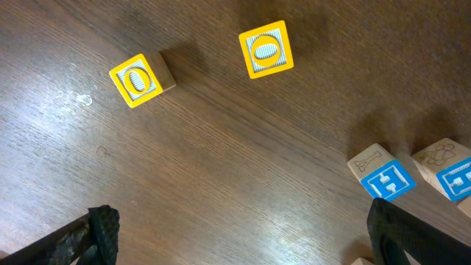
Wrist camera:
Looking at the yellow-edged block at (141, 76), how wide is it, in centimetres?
4.0 centimetres
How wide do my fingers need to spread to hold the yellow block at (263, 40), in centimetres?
3.0 centimetres
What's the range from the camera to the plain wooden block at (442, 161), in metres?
0.176 metres
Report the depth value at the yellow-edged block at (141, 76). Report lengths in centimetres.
16.9 centimetres
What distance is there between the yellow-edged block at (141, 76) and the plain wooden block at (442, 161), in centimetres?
22.9 centimetres
